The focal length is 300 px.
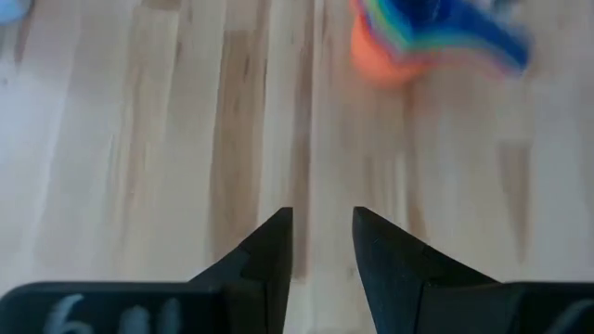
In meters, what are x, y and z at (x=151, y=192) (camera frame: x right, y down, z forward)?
(-0.127, 0.020, 0.258)

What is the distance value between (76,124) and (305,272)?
0.240 metres

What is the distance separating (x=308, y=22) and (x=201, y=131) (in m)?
0.151

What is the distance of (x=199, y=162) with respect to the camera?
26.5 cm

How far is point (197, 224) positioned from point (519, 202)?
29.2 cm

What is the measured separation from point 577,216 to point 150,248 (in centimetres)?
38.5

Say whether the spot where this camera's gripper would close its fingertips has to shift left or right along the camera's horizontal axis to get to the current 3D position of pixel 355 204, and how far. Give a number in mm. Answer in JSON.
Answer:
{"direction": "right", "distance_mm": 39}

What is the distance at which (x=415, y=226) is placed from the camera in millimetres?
266

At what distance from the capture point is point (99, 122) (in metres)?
0.266

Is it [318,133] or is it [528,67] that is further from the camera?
[528,67]

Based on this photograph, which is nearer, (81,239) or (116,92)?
(81,239)

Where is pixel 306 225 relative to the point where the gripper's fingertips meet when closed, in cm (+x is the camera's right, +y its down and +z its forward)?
(-0.3, 3.0, 15.1)

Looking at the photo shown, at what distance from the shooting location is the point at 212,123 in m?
0.272

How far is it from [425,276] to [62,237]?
29.1cm

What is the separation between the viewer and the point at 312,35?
29.6 centimetres

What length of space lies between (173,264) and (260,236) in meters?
0.202

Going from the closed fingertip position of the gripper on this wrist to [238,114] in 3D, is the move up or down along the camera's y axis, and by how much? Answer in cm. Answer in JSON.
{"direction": "up", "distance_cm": 6.9}

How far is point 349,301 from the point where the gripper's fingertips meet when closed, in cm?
17.2

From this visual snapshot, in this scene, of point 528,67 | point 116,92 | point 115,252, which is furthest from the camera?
point 528,67

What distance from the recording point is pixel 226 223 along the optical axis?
0.843ft

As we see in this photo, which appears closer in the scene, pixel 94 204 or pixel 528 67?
pixel 94 204

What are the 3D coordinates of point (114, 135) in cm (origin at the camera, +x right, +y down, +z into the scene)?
(-16.4, -3.0, 26.5)

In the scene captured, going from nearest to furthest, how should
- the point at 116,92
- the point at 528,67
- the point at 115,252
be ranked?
1. the point at 115,252
2. the point at 116,92
3. the point at 528,67

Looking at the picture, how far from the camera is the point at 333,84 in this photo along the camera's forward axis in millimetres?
287

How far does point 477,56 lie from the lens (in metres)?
0.303

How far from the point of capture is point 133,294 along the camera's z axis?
0.035 m

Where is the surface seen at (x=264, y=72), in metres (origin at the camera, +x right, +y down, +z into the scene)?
(-0.033, -0.092, 0.285)
